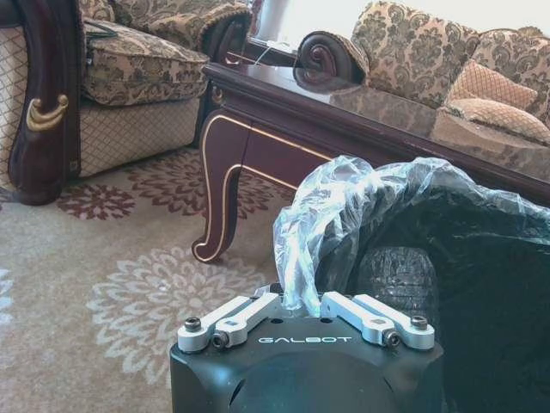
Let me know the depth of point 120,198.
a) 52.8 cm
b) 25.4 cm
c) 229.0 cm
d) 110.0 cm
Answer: d)
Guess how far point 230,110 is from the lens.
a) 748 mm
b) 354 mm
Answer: a)
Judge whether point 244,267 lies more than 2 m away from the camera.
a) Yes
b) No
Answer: b)
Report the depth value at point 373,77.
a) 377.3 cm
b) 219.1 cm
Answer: b)
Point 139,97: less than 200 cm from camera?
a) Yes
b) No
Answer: a)
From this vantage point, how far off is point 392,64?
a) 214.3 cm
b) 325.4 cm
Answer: a)
